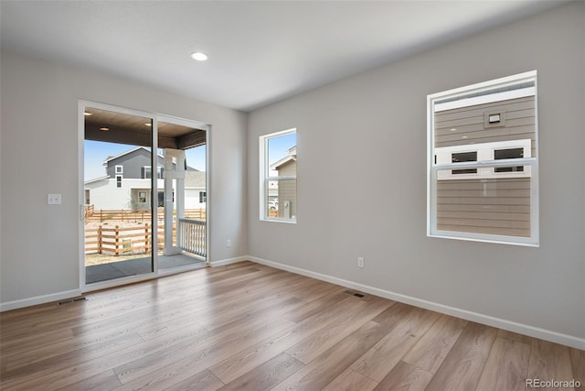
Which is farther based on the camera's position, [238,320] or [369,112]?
[369,112]

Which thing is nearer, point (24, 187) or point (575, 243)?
point (575, 243)

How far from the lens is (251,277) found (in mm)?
3924

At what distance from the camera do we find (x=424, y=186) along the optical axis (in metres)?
2.87

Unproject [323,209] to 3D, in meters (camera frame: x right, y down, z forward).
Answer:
(0.43, 0.19, 3.81)

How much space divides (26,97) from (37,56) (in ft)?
1.52

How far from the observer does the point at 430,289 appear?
2822mm

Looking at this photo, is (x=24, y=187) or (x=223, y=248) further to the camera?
(x=223, y=248)

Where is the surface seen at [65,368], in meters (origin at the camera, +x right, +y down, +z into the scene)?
(-1.56, 1.19, 1.87)

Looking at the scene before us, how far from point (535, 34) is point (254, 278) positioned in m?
3.95

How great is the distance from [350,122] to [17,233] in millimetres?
3929

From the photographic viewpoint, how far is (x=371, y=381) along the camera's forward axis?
1.74 metres

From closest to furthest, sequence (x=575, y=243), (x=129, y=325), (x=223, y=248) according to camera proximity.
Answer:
(x=575, y=243), (x=129, y=325), (x=223, y=248)

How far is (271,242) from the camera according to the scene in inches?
180

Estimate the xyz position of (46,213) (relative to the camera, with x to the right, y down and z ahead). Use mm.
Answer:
(-2742, 203, 3018)

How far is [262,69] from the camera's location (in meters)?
3.25

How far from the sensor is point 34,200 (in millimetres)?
2943

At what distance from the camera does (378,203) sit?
321 centimetres

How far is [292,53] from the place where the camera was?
289 centimetres

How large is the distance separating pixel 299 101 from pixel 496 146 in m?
2.59

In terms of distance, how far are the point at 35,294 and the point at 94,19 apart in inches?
113

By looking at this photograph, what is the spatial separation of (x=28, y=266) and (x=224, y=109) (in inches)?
130

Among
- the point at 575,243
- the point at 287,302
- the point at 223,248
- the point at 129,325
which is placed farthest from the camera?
the point at 223,248
